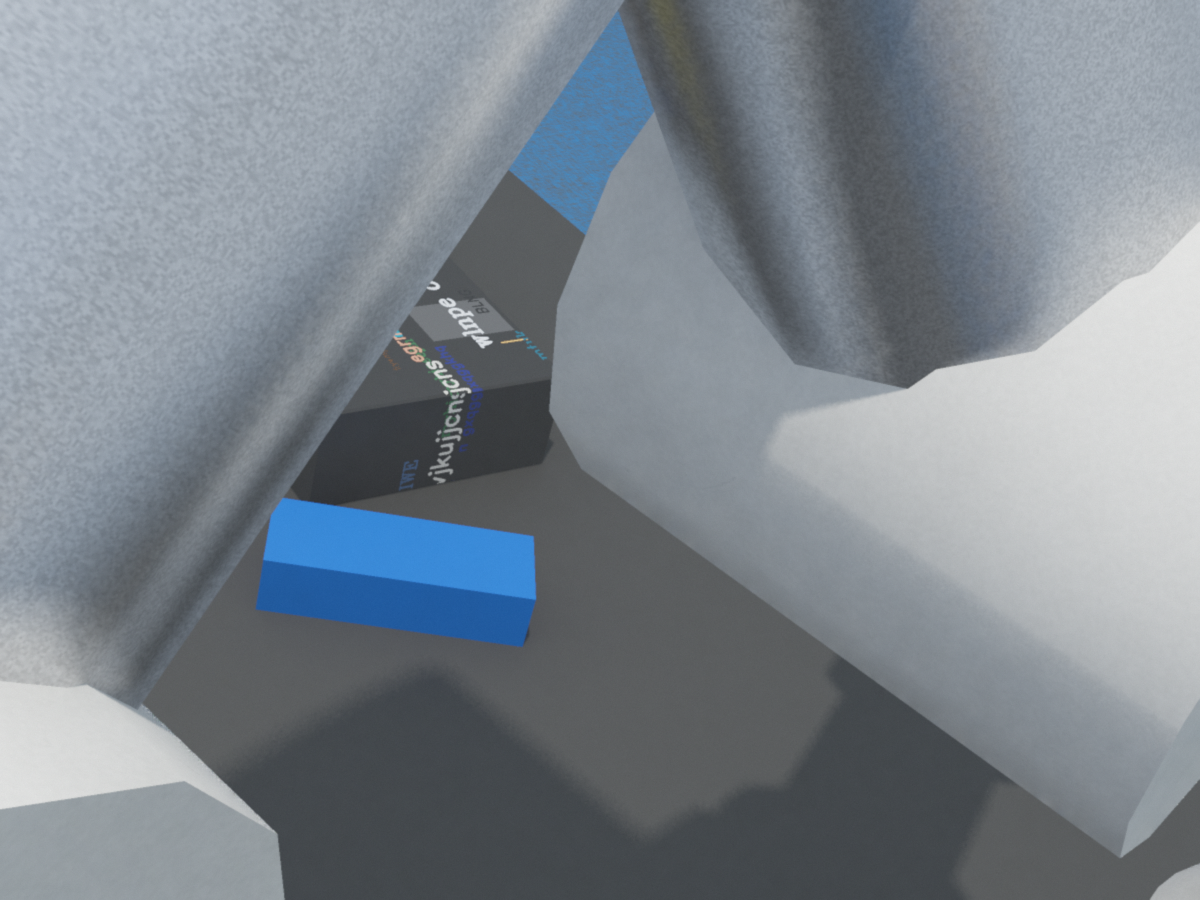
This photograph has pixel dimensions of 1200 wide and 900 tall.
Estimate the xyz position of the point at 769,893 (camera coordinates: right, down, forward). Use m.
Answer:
(0.045, 0.119, 0.439)

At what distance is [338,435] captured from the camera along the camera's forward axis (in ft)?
1.679

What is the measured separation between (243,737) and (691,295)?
0.897 ft

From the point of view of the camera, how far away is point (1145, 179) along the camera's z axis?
18.0cm

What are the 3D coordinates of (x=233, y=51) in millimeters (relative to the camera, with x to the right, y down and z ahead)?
(-28, -31, 126)

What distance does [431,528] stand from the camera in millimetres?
501

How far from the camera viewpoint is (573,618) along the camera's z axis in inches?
20.18

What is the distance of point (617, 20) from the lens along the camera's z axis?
349.6 centimetres

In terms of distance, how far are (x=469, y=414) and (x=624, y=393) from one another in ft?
1.062

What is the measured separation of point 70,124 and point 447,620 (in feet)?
1.221

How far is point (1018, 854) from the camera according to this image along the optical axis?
47.4 centimetres

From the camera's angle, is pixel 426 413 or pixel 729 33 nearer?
pixel 729 33

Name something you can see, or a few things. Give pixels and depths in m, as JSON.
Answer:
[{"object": "block", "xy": [398, 573], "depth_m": 0.480}]

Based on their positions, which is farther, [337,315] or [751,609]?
[751,609]

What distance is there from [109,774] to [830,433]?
9.9 centimetres

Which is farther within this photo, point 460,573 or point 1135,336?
point 460,573

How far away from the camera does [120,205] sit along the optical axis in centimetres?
12.6

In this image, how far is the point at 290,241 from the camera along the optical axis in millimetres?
134
